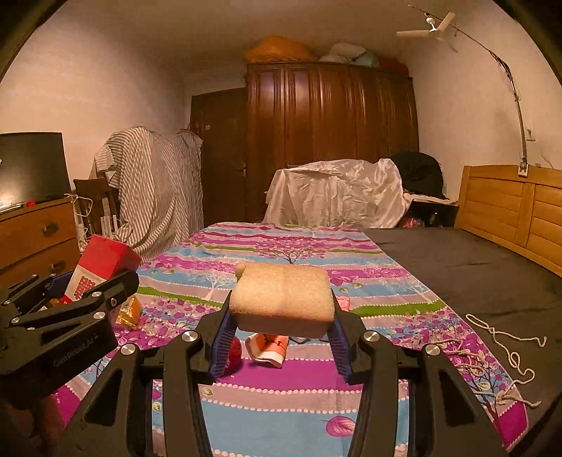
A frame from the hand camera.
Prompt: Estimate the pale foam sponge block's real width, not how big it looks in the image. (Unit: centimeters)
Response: 4.9

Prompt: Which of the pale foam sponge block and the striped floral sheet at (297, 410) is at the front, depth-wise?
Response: pale foam sponge block

